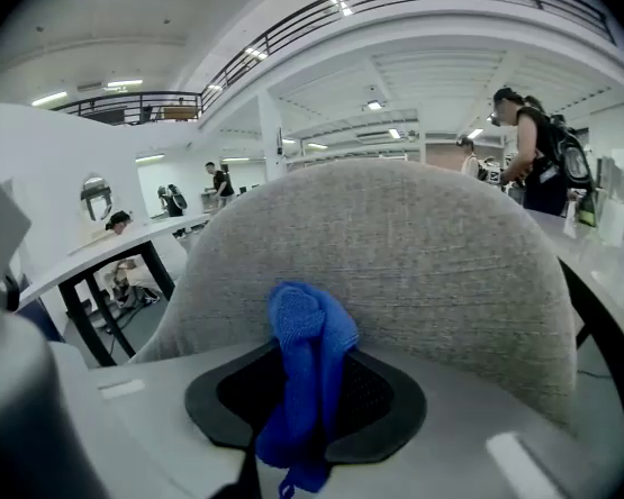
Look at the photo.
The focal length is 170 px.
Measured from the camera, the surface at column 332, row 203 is 10 centimeters away.
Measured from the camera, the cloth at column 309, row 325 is 8 centimeters away.
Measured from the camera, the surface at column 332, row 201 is 10 centimeters away.
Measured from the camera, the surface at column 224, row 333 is 13 centimeters away.
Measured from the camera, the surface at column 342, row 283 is 9 centimeters away.
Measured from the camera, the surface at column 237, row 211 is 12 centimeters away.
